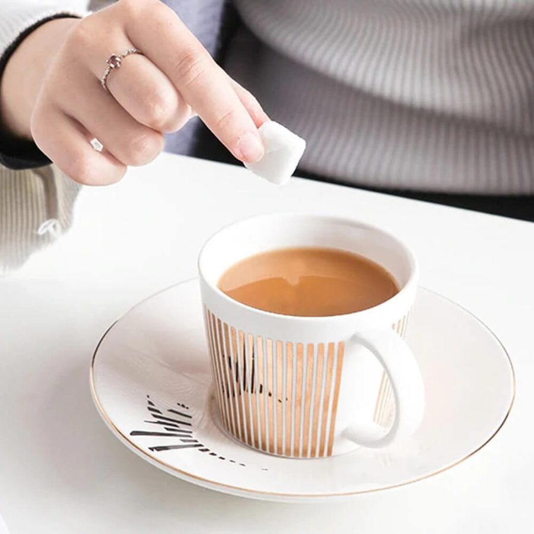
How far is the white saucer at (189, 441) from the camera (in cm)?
69.0
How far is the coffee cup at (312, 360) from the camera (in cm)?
66.8
